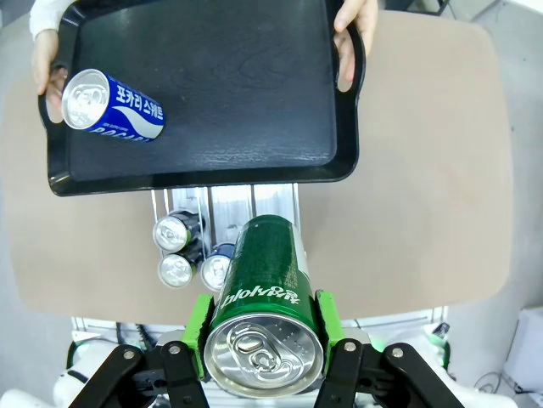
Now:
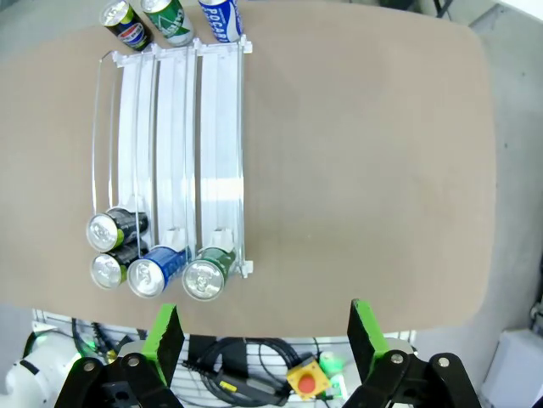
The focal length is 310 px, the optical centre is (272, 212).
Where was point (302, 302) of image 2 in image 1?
[352, 286]
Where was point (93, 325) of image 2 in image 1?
[139, 328]
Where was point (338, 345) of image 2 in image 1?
[379, 327]
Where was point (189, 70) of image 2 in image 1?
hidden
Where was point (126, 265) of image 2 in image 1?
[194, 263]
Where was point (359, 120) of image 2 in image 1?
[392, 117]
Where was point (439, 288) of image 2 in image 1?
[470, 265]
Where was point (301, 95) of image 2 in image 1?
hidden
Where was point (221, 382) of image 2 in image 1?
hidden
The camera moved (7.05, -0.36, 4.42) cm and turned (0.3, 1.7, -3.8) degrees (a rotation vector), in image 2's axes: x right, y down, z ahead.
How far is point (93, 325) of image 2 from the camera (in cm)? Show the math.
Match in image 1: (139, 328)
Lens distortion: too large to triangulate
Depth by eye: about 66.0 cm
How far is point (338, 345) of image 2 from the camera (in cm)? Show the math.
Match in image 1: (379, 327)
Lens distortion: too large to triangulate
Depth by eye: about 66.7 cm
